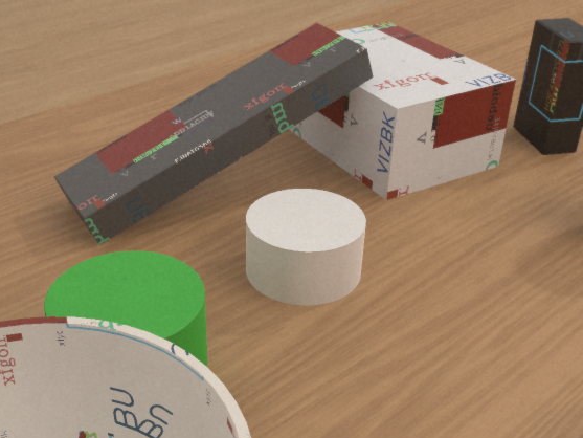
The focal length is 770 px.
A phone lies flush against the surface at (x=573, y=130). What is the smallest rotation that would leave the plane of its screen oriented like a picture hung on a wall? 0°
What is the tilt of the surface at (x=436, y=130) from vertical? 0°
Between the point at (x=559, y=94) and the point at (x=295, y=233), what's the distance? 7.5 inches
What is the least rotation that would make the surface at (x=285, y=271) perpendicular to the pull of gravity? 90°
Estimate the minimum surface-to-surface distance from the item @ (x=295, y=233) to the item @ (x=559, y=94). 6.0 inches
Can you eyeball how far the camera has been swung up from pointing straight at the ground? 58°
